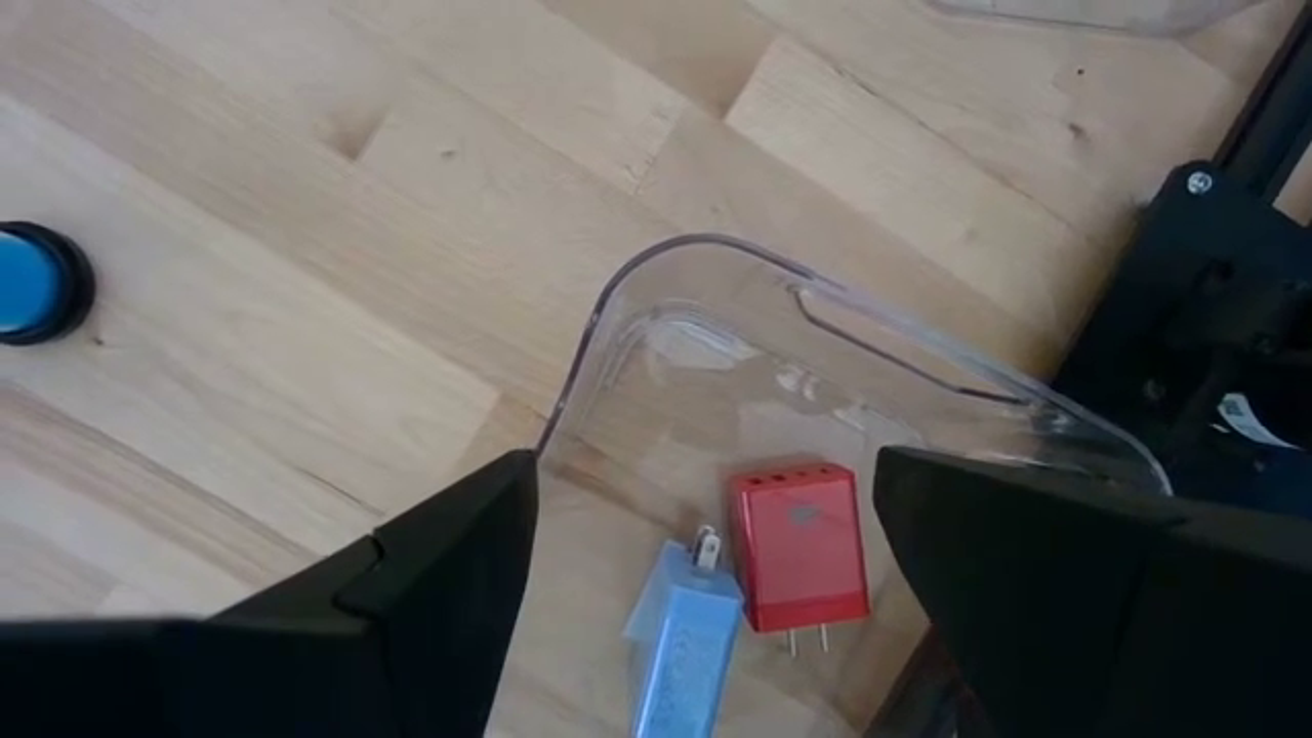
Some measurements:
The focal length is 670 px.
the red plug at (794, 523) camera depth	25 cm
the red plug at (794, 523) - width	5 cm
